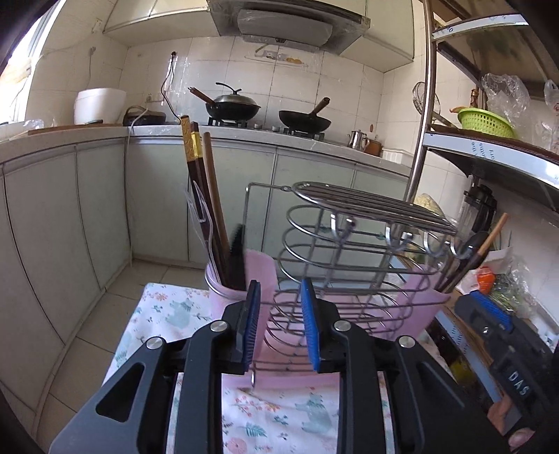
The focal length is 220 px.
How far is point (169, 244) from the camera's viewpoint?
1.081 meters

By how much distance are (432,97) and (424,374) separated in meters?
0.747

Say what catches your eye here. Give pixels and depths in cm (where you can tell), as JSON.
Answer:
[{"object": "wire rack", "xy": [353, 244]}, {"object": "knife", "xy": [237, 257], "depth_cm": 17.7}]

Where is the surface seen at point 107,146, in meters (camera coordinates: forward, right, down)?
(0.676, -0.773, -0.378)

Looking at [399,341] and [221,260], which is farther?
[221,260]

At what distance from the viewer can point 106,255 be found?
80.6cm

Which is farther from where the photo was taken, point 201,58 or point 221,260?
point 201,58

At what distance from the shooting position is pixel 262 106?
1339mm

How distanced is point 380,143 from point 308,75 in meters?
0.737

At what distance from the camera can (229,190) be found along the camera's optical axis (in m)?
0.999

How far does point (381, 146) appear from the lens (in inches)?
50.35

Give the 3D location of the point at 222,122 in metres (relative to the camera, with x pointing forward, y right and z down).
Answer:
(1.120, -0.339, -0.635)

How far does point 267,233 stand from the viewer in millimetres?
1109

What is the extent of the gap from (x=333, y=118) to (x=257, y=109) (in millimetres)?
615

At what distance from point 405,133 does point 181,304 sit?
144.5 centimetres

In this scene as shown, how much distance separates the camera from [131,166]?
2.865 ft

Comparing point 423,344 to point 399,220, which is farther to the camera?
point 423,344

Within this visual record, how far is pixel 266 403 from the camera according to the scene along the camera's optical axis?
0.198 m
